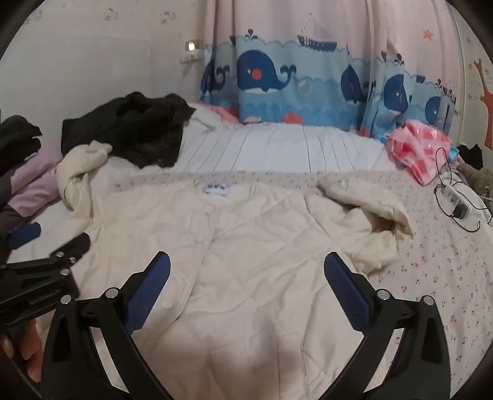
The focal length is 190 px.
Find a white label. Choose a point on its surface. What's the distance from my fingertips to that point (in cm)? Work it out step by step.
Where the fingertips would meet: pixel (246, 253), depth ≈ 12.9 cm
White label: pixel (221, 189), depth ≈ 44.1 cm
Forward = object depth - fingertip depth = 44.1 - 12.9 = 31.2 cm
Right of the fingertips ≈ -5.6 cm
Down from the fingertips ≈ -6.3 cm
Distance = √(forward² + right² + down²) = √(31.2² + (-5.6)² + (-6.3)²) = 32.3 cm
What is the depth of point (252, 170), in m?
0.546
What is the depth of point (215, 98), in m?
0.925
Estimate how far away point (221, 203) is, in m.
0.383
